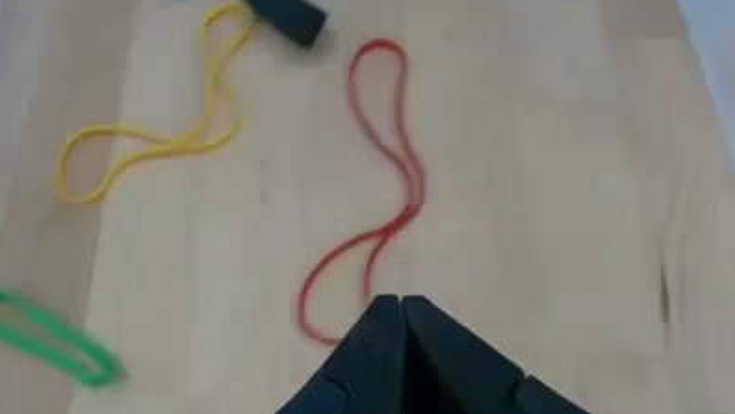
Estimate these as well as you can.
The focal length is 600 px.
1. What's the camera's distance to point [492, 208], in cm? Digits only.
26.0
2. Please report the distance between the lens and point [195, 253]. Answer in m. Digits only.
0.256
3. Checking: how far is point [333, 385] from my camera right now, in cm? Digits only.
7.0
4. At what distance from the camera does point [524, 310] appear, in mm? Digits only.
242
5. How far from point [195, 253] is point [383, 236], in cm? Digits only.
8.1
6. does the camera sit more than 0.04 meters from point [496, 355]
yes
